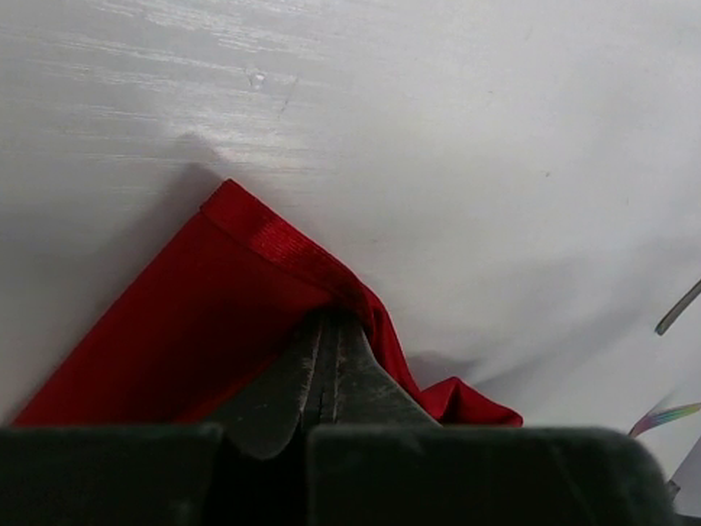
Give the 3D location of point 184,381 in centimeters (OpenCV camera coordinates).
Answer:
(-3.8, 2.7, 13.1)

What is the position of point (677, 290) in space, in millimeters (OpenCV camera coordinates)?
(184, 16, 316)

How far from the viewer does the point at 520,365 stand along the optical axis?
0.807 ft

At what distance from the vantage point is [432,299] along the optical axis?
18.1 centimetres

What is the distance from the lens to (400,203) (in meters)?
0.149

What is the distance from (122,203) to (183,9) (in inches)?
1.43

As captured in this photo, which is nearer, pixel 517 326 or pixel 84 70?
pixel 84 70

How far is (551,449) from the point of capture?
0.108 ft

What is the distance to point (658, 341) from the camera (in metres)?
0.346

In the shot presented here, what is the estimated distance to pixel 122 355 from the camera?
11.9 centimetres

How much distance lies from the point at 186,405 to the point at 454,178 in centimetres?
9.1

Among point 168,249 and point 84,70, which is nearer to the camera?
point 84,70

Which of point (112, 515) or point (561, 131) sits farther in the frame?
point (561, 131)

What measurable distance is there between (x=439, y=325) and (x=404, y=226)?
0.164 ft

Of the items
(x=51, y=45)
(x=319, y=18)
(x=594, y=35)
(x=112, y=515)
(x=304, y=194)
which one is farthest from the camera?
(x=594, y=35)

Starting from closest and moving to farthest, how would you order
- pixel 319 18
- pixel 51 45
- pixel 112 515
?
1. pixel 112 515
2. pixel 51 45
3. pixel 319 18

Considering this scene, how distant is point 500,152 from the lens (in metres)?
0.162

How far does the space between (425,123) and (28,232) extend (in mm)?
90

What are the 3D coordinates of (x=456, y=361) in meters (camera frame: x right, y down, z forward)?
(0.040, 0.037, 0.211)

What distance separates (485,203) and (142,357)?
0.106 metres

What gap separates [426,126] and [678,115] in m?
0.130

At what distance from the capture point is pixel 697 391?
1.601ft

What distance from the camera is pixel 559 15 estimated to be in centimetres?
14.7
